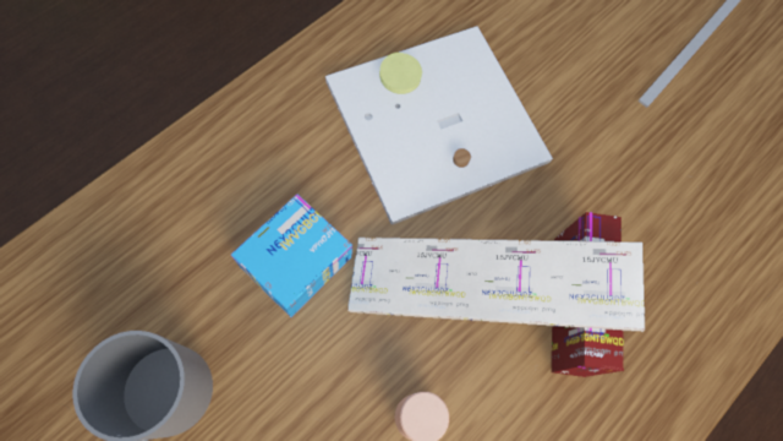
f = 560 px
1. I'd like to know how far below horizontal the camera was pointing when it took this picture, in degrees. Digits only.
70
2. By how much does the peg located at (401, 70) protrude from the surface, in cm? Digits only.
1.0
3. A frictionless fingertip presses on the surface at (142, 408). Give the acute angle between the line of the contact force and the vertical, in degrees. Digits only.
0
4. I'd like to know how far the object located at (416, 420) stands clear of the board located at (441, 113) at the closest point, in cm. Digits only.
16.7
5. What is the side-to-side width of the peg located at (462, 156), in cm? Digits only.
1.8
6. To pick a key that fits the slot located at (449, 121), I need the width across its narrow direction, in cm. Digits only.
1.1
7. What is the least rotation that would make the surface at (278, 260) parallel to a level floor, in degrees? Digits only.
0
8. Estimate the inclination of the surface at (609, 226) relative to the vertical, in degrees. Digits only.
90
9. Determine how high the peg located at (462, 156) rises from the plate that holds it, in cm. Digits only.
0.9
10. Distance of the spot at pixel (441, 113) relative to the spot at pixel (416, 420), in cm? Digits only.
32.0
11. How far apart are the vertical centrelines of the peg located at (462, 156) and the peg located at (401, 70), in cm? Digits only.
11.8
